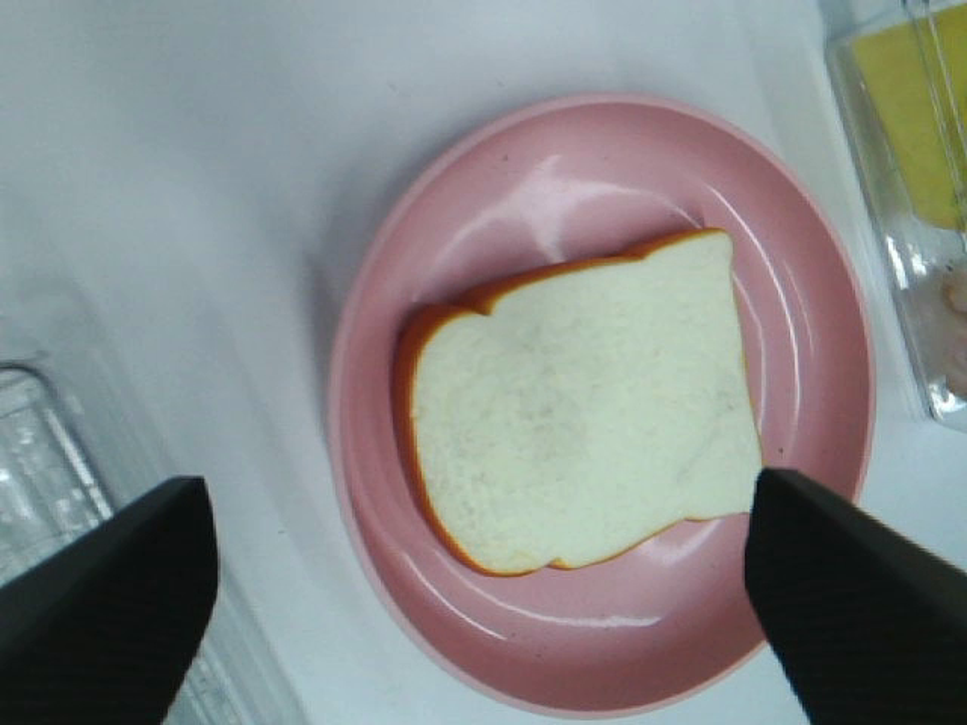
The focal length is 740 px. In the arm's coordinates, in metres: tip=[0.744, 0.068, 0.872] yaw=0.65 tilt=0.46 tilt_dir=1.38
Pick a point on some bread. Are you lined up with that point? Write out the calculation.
Bread: at (571, 407)
Spot straight below the gripper: (342, 409)
Gap right in the image ≈ 0.077 m
Gap up in the image ≈ -0.002 m
Image right, in the arm's axes = (cos(yaw), sin(yaw)) = (cos(0.65), sin(0.65)) = (0.796, 0.605)
Image up, in the arm's axes = (-sin(yaw), cos(yaw)) = (-0.605, 0.796)
Move = gap right × image right + gap up × image up = 0.077 × (0.796, 0.605) + (-0.002) × (-0.605, 0.796) = (0.063, 0.045) m
Goal = tip + move = (0.744, 0.068) + (0.063, 0.045) = (0.807, 0.113) m
Distance to move = √(0.063² + 0.045²) = 0.077 m
Lined up (within 0.02 m)? 0.077 ≥ 0.02, so no
